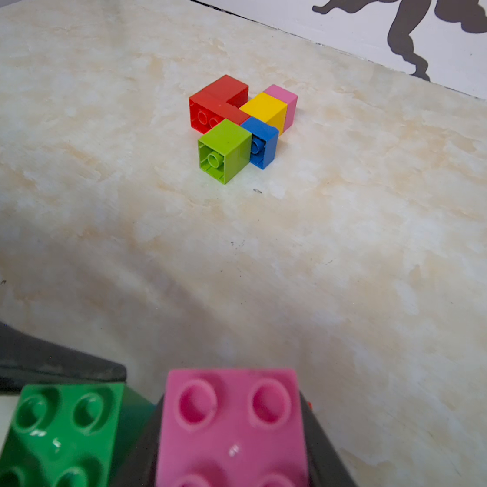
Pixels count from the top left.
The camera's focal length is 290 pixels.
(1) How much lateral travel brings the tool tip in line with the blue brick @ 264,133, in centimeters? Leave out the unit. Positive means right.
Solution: 2.7
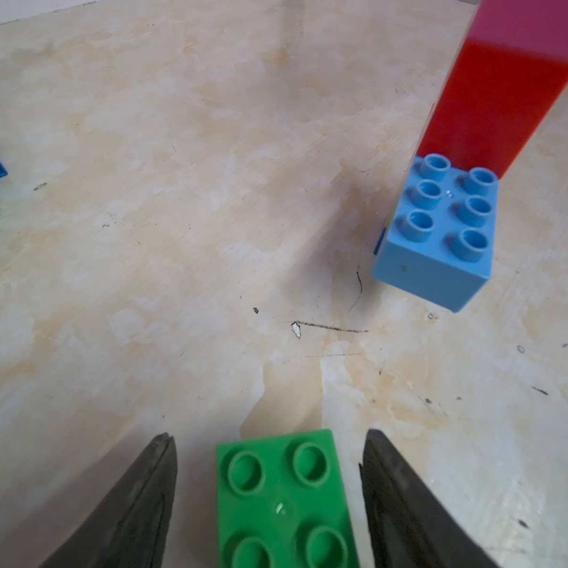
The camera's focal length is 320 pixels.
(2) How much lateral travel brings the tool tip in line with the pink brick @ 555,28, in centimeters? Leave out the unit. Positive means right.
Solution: 8.0
